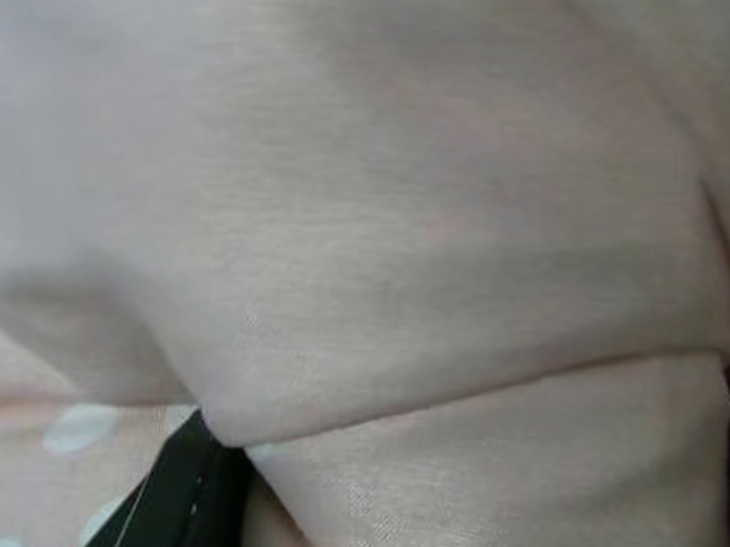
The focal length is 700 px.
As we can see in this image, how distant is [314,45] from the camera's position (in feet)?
0.208

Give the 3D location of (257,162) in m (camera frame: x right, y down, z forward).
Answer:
(-0.010, -0.010, 0.066)

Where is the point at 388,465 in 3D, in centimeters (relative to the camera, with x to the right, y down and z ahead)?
(0.2, 1.9, 7.0)

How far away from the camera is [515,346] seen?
6.6cm

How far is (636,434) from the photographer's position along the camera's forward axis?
0.070m

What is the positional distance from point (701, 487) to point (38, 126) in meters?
0.083

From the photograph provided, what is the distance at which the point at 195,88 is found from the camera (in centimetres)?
6.7

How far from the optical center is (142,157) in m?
0.071

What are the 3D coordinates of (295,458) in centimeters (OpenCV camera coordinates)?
(-0.7, 2.0, 7.5)

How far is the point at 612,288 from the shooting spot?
0.068m

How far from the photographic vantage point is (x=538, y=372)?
0.068 m

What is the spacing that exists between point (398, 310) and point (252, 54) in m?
0.026

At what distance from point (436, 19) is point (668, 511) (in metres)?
0.056

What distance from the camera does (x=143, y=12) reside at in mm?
68

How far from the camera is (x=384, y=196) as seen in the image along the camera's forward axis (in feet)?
0.210

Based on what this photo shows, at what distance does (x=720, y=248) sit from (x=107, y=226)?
2.65 inches

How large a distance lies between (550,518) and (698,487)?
0.068 feet
